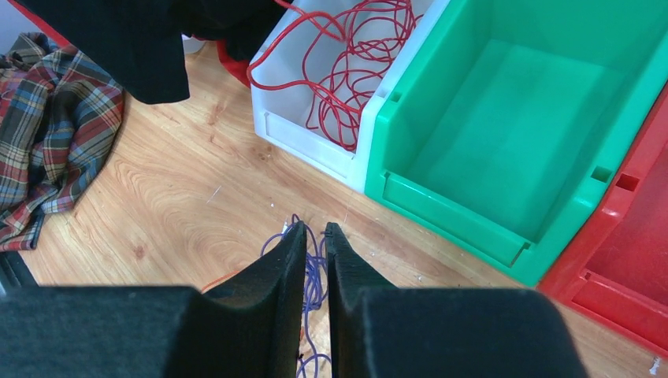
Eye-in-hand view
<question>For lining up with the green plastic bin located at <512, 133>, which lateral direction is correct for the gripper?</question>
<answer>right</answer>
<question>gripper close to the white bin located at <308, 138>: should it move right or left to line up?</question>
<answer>left</answer>
